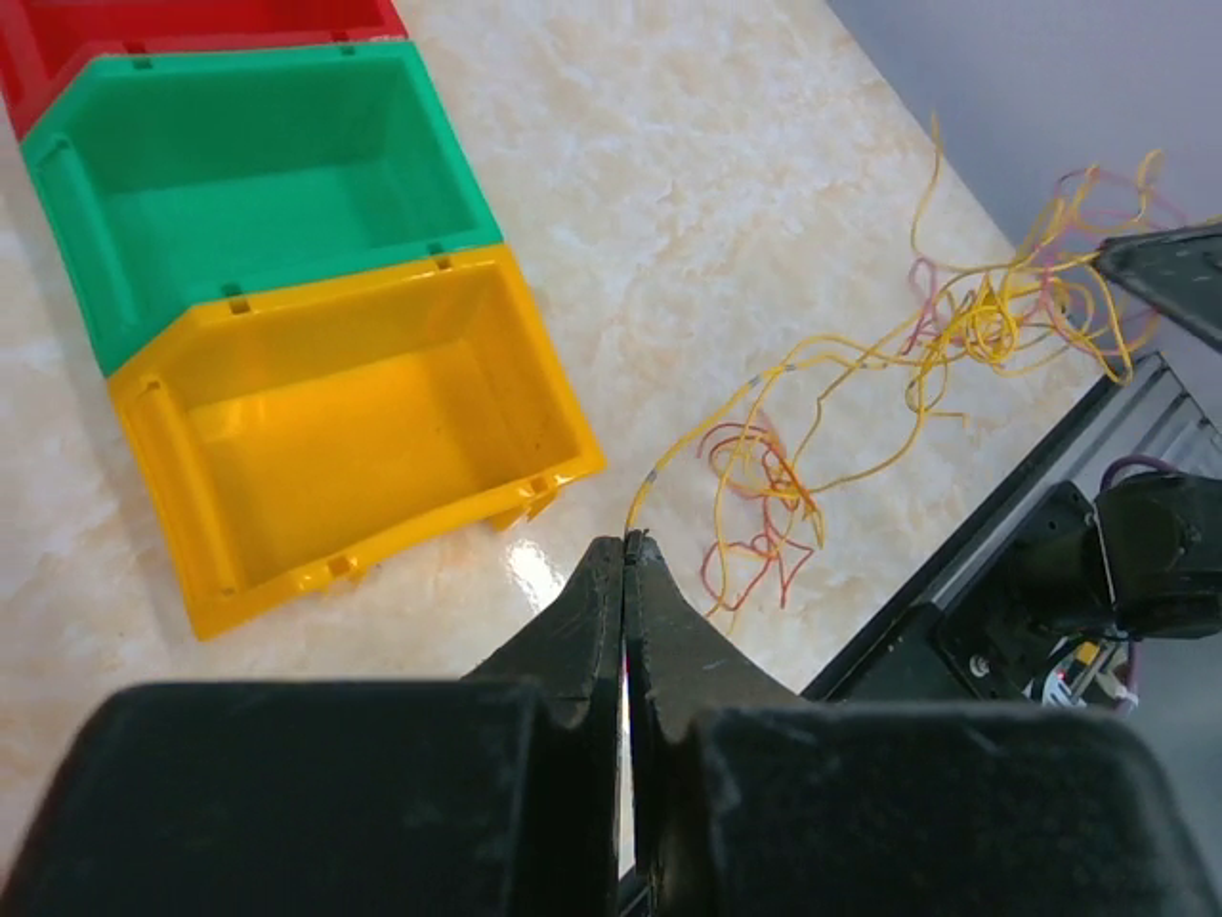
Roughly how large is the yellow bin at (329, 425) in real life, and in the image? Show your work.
Actual size ≈ 17.9 cm
Edges: (152, 491), (549, 341)
Apparent size = √((549 - 152)² + (491 - 341)²) = 424 px
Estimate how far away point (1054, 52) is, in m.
0.608
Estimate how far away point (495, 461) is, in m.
0.398
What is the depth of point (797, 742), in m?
0.032
